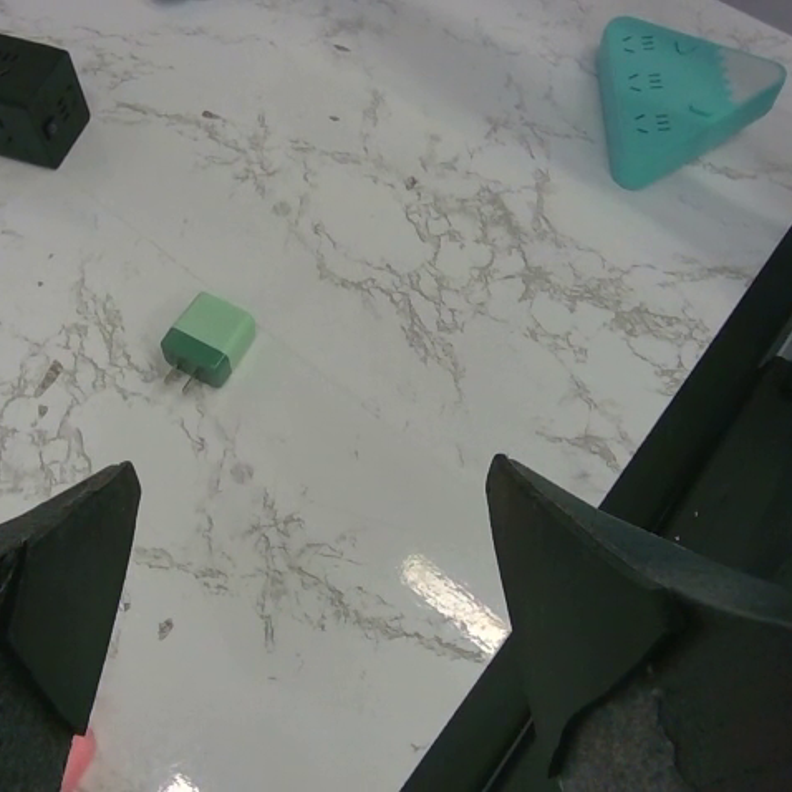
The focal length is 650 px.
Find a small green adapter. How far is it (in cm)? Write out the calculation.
Position in the image: (206, 343)
Endpoints: (186, 372), (231, 305)
Size in the image = √((231 - 186)² + (372 - 305)²) = 81 px
Physical size ≈ 4.9 cm
Distance from the camera = focal length × physical size / size in the image = 650 × 4.9 / 81 = 39.3 cm
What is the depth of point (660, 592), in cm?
7.3
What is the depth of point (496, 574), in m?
0.356
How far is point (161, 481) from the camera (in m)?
0.372
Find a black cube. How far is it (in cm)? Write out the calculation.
Position in the image: (15, 88)
Endpoints: (5, 154), (34, 42)
Size in the image = √((34 - 5)² + (154 - 42)²) = 116 px
Physical size ≈ 7.8 cm
Distance from the camera = focal length × physical size / size in the image = 650 × 7.8 / 116 = 43.7 cm
